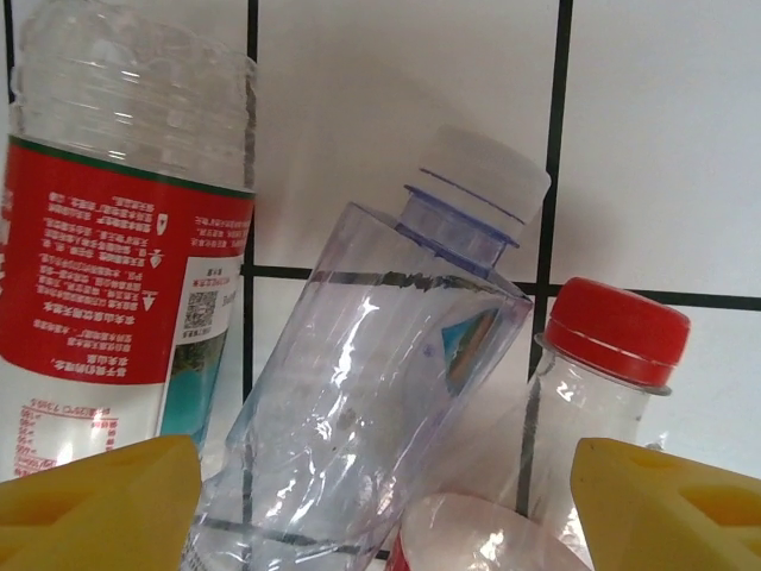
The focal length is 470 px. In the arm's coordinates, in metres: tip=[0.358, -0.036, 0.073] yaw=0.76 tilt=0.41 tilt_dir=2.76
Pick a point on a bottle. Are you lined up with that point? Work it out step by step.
Bottle: pixel (406, 315)
Going straight down, the gripper lands at: (417, 375)
Offset right in the picture: about -0.004 m
Offset up in the picture: about 0.019 m
Picture right, in the arm's axes = (cos(yaw), sin(yaw)) = (cos(0.76), sin(0.76)) = (0.725, 0.689)
Picture up, in the arm's axes = (-sin(yaw), cos(yaw)) = (-0.689, 0.725)
Move = offset right * picture right + offset up * picture up = -0.004 * (0.725, 0.689) + 0.019 * (-0.689, 0.725) = (-0.016, 0.011) m
Goal = tip + move = (0.358, -0.036) + (-0.016, 0.011) = (0.342, -0.025) m
Length of the move = sqrt((-0.016)^2 + 0.011^2) = 0.019 m
Lined up (within 0.02 m)? 0.019 < 0.02, so yes
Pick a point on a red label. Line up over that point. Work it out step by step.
Red label: pixel (99, 237)
Going straight down, the gripper lands at: (417, 375)
Offset right in the picture: about -0.067 m
Offset up in the picture: about 0.044 m
Picture right, in the arm's axes = (cos(yaw), sin(yaw)) = (cos(0.76), sin(0.76)) = (0.725, 0.689)
Picture up, in the arm's axes = (-sin(yaw), cos(yaw)) = (-0.689, 0.725)
Move = offset right * picture right + offset up * picture up = -0.067 * (0.725, 0.689) + 0.044 * (-0.689, 0.725) = (-0.079, -0.014) m
Goal = tip + move = (0.358, -0.036) + (-0.079, -0.014) = (0.279, -0.050) m
Length of the move = sqrt((-0.079)^2 + (-0.014)^2) = 0.080 m
Lined up already (within 0.02 m)? 0.080 >= 0.02, so no
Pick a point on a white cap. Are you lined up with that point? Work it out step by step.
White cap: pixel (473, 173)
Going straight down, the gripper lands at: (417, 375)
Offset right in the picture: about 0.017 m
Offset up in the picture: about 0.064 m
Picture right, in the arm's axes = (cos(yaw), sin(yaw)) = (cos(0.76), sin(0.76)) = (0.725, 0.689)
Picture up, in the arm's axes = (-sin(yaw), cos(yaw)) = (-0.689, 0.725)
Move = offset right * picture right + offset up * picture up = 0.017 * (0.725, 0.689) + 0.064 * (-0.689, 0.725) = (-0.032, 0.058) m
Goal = tip + move = (0.358, -0.036) + (-0.032, 0.058) = (0.326, 0.022) m
Length of the move = sqrt((-0.032)^2 + 0.058^2) = 0.066 m
Lined up (within 0.02 m)? 0.066 >= 0.02, so no
